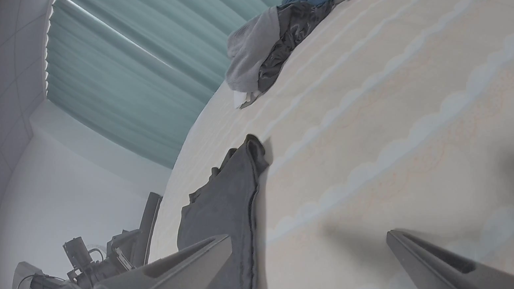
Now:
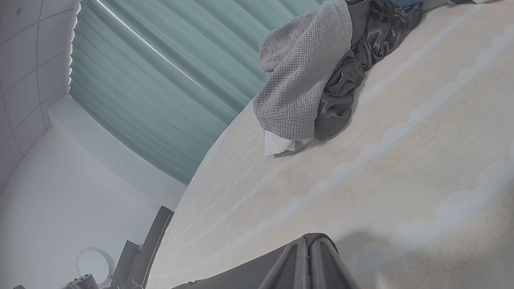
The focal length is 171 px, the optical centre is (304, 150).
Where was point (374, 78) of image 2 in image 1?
[292, 54]
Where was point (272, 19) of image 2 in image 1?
[240, 4]
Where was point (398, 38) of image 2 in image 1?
[310, 27]
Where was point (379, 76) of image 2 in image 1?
[294, 53]
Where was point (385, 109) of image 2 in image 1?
[290, 70]
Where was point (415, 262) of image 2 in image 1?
[282, 120]
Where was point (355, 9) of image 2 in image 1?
[282, 13]
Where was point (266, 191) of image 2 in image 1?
[236, 126]
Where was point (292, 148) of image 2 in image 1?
[248, 99]
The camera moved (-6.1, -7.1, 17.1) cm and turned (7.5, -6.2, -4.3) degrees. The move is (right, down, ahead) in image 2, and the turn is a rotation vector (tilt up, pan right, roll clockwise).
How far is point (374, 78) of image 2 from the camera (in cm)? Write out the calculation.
Match in image 1: (292, 54)
Lens distortion: too large to triangulate
Depth ≈ 20.1 cm
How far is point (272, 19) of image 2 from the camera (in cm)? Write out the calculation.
Match in image 1: (240, 4)
Lens distortion: too large to triangulate
Depth ≈ 110.1 cm
